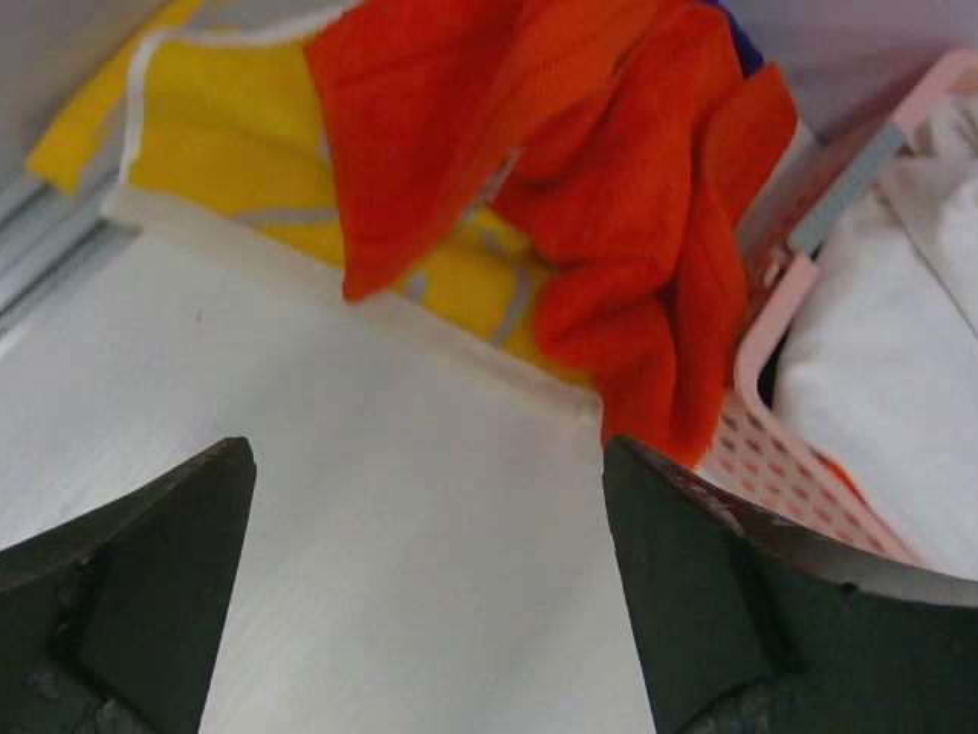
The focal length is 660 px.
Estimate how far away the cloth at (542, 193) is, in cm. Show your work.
Real size ≈ 16.3 cm
Edges: (329, 135), (734, 245)
Size in pixels = √((734 - 329)² + (245 - 135)²) = 420 px
Depth = focal length × real size / size in pixels = 660 × 16.3 / 420 = 25.6 cm
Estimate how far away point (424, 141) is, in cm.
23.6
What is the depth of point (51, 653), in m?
0.070
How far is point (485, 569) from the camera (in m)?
0.288
